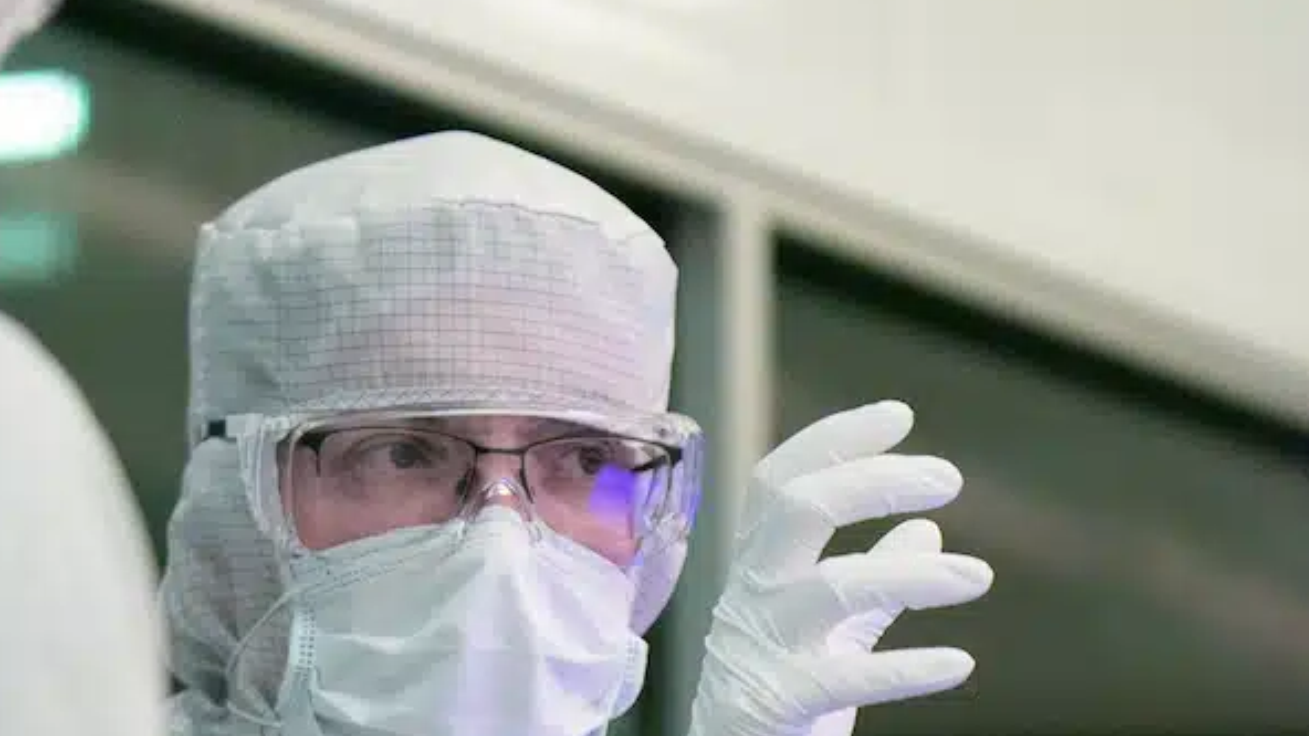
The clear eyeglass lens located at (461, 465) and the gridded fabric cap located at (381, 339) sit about 0.05 m from each other.
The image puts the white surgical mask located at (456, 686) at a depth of 1.90 m.
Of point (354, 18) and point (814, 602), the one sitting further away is point (354, 18).
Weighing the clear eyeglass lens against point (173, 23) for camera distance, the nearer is the clear eyeglass lens.
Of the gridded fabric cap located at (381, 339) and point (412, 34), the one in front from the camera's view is the gridded fabric cap located at (381, 339).
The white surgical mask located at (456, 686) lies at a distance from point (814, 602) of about 0.12 m.
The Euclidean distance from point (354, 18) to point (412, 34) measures 0.04 m.
